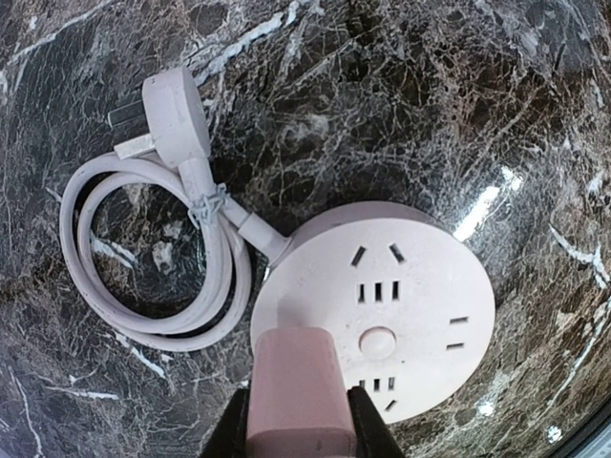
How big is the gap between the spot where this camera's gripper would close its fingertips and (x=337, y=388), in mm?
19

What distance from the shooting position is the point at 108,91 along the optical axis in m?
0.129

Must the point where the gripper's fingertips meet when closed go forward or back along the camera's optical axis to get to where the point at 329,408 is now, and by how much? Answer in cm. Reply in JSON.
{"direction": "back", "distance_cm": 2.1}

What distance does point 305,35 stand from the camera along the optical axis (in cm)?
11.8

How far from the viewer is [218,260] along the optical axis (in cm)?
12.6

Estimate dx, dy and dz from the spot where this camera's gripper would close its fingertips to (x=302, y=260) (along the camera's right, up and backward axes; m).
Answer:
(-0.001, 0.044, -0.021)

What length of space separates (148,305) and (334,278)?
0.342ft

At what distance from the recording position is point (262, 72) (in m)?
0.123

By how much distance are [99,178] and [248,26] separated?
3.89 inches

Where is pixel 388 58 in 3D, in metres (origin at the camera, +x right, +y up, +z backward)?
(0.037, 0.070, -0.118)

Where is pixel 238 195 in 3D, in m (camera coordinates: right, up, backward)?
(-0.025, 0.015, -0.138)

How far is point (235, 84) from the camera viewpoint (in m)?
0.125

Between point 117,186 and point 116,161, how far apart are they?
0.021 metres

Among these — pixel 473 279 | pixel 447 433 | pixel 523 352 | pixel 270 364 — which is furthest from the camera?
pixel 447 433

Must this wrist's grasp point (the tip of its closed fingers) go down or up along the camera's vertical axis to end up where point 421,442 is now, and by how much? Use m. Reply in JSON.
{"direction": "down", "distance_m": 0.085}

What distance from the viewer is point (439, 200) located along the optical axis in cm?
13.2

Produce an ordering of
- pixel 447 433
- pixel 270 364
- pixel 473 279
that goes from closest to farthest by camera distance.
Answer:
pixel 270 364 → pixel 473 279 → pixel 447 433

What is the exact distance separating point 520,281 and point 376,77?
12.1 cm

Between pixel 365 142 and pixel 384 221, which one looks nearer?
pixel 384 221

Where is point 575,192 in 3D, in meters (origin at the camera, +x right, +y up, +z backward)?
(0.140, 0.019, -0.123)

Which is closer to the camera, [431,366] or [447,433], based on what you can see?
[431,366]

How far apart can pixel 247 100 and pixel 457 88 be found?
0.291 ft

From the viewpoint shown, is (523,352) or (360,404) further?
(523,352)

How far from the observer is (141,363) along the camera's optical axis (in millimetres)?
170

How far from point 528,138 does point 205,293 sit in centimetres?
16.0

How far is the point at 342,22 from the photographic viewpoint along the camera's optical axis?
0.377ft

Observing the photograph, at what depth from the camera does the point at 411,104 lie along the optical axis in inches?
4.80
